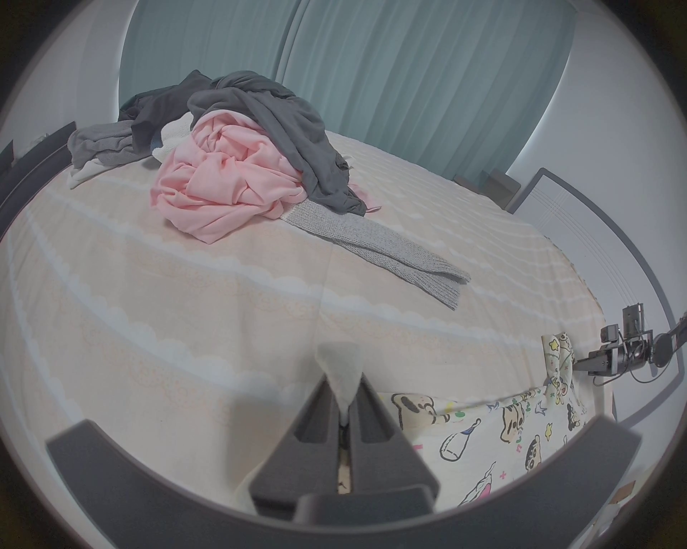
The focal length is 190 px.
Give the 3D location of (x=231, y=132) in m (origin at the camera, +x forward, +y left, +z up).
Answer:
(0.136, 0.109, 0.139)

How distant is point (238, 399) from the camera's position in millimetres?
84

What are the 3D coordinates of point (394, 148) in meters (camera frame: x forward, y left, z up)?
(1.065, -0.341, 0.840)

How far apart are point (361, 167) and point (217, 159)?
1.310ft

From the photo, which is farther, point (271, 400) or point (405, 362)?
point (405, 362)

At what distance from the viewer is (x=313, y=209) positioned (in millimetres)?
203

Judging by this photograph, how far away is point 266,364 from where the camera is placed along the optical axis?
0.336 ft

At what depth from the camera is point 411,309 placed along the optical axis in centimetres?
17.2

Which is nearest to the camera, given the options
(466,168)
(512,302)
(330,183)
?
(330,183)

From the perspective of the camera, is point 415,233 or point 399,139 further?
point 399,139

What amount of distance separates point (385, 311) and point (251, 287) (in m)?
0.114

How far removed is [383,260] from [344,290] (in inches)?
2.49

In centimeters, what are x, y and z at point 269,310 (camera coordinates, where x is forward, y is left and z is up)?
(12.7, 5.3, -2.6)

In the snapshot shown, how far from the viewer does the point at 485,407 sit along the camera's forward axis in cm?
10.2

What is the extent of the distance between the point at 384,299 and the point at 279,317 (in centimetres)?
9.4

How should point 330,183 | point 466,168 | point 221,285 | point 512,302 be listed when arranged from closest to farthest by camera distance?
point 221,285 < point 330,183 < point 512,302 < point 466,168

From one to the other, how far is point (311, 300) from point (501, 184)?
1.589 meters

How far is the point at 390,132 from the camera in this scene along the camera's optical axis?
0.988 meters

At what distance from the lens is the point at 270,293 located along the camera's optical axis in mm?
136

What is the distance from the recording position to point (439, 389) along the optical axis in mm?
123

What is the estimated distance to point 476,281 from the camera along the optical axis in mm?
248

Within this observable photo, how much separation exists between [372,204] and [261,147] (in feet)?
0.602

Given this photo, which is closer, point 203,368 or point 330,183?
point 203,368
